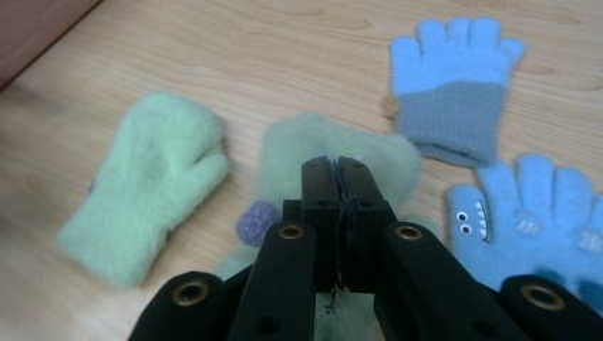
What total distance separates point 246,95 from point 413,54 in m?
0.123

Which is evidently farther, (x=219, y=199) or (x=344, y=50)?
(x=344, y=50)

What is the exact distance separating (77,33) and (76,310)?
23.7cm

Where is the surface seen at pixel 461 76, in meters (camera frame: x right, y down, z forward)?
(0.105, -0.062, 0.202)

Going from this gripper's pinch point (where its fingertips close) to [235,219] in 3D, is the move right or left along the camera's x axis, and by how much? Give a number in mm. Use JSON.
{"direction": "left", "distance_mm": 48}

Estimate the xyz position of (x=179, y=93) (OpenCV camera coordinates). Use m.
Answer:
(-0.091, -0.058, 0.231)

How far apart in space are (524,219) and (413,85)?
0.103 metres

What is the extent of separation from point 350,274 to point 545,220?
139mm

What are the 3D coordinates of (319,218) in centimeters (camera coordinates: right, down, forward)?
(0.5, 1.2, 8.0)

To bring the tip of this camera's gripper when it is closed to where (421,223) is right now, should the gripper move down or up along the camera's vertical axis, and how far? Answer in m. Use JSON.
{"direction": "down", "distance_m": 0.023}

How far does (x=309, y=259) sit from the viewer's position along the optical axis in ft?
0.209

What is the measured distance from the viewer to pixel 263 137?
0.207 metres

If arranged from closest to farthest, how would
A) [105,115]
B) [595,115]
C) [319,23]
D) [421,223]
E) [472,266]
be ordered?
[472,266] < [421,223] < [595,115] < [105,115] < [319,23]

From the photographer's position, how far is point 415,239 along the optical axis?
7.0cm

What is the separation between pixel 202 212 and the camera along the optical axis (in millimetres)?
186

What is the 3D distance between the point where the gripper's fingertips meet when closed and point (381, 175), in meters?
0.061

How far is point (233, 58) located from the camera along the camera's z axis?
0.243 meters

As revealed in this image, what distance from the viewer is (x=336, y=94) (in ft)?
0.717

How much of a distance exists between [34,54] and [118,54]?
0.071m

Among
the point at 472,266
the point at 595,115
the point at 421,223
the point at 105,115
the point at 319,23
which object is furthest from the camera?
the point at 319,23

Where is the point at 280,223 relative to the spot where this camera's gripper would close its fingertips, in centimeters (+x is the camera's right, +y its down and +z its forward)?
(-1.4, 0.7, -3.5)

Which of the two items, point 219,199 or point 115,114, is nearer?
point 219,199

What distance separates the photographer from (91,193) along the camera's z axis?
0.588 feet

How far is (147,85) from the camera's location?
0.237m

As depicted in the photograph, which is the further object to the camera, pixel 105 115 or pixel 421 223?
pixel 105 115

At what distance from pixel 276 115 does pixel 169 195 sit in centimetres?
8.8

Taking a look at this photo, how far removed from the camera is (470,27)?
0.226 metres
